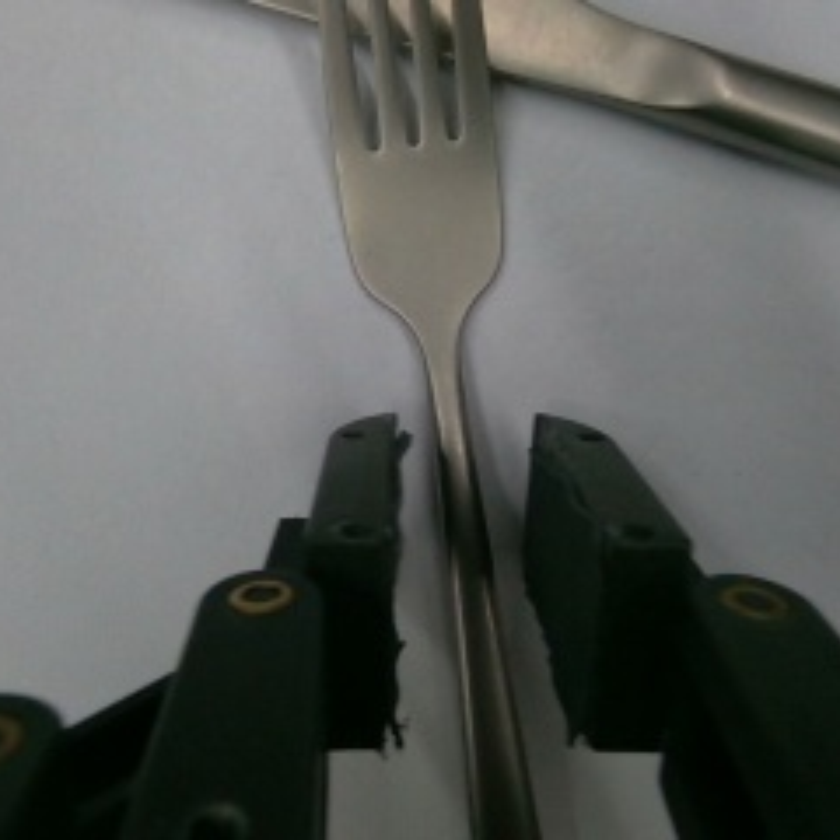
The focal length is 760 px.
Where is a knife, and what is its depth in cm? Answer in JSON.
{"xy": [565, 47], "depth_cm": 10.8}
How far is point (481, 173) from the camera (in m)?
0.109
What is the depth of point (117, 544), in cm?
11.4
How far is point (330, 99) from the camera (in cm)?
10.8
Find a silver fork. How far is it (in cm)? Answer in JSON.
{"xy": [418, 173], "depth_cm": 10.4}
